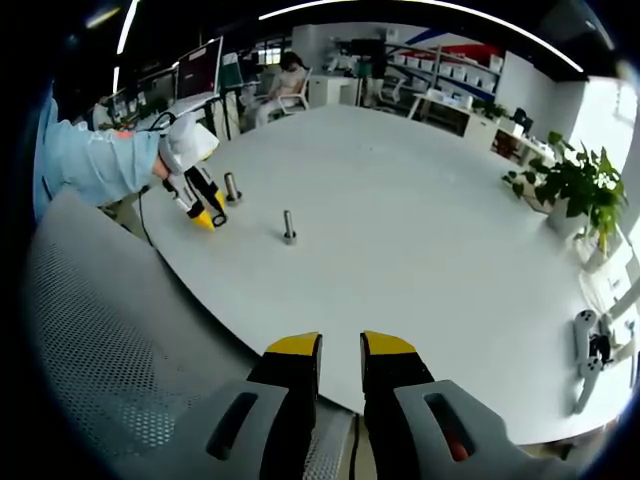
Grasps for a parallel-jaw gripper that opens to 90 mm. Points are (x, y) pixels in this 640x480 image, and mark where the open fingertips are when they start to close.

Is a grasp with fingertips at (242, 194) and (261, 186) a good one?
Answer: No

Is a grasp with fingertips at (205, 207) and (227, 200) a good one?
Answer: No

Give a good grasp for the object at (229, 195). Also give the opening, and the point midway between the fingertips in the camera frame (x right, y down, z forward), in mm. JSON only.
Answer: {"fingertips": [[221, 191], [241, 183]], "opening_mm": 45, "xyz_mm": [-201, -104, 376]}

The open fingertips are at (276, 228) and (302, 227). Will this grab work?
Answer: Yes

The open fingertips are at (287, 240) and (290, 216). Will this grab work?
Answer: Yes

